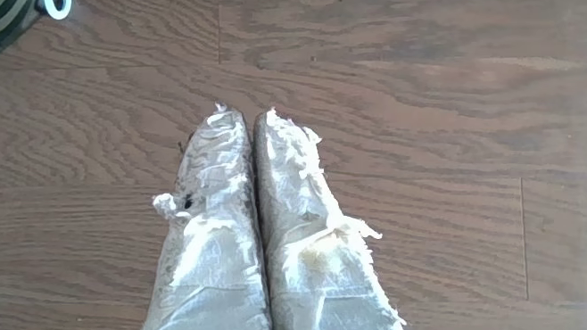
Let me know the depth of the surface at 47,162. 60.0 cm.
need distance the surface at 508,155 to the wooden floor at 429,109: 9.6 cm.
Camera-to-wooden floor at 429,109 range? 65.0 cm.
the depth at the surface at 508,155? 65.5 cm.
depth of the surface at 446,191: 64.4 cm.
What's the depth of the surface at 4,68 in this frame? 60.4 cm.
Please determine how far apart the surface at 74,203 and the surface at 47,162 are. 5.5 cm.
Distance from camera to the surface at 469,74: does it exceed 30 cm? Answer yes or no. Yes.
